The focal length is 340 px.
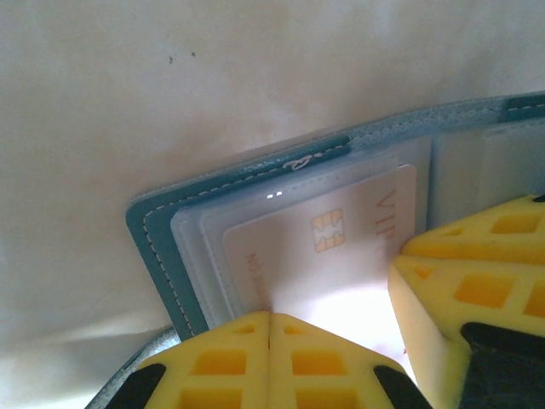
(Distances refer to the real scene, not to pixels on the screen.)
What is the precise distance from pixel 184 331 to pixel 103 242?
3.4cm

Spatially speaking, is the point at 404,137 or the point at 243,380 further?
the point at 404,137

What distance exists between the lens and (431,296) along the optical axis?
7.1cm

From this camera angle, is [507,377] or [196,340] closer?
[507,377]

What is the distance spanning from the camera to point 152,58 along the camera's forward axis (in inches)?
2.63

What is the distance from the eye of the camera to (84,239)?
0.255ft

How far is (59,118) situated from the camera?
0.066 m

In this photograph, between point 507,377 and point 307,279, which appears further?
point 307,279

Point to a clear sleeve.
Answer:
[192,247]

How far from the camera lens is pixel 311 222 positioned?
0.289ft

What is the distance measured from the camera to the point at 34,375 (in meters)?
0.089

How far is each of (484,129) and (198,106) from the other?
7.5 centimetres

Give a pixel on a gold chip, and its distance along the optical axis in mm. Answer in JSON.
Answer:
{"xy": [328, 231], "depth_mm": 91}

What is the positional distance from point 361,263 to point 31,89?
9.0 cm

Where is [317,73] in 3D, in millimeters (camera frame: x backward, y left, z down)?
(-79, -12, -32)

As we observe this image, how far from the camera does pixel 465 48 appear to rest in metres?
0.089

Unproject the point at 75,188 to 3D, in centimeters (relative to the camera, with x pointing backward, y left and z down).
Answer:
(-7.3, 4.2, -0.4)

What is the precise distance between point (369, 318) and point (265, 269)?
0.044m

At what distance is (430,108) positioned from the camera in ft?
0.301
